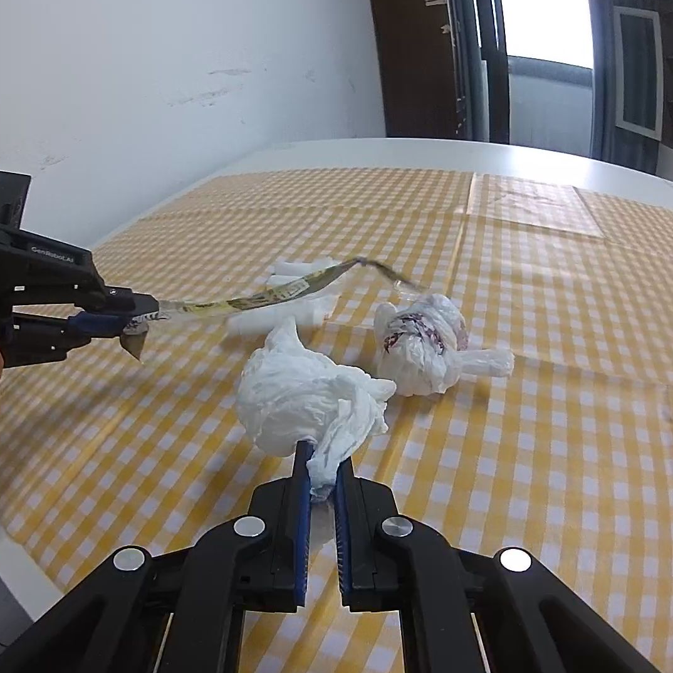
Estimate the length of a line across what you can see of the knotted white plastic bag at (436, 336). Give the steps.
Actual size ≈ 5.9 cm
Endpoints: (425, 293), (451, 387)
Apparent size = √((451 - 425)² + (387 - 293)²) = 98 px
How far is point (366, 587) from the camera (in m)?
0.068
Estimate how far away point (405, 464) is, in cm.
20.2
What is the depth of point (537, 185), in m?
0.540
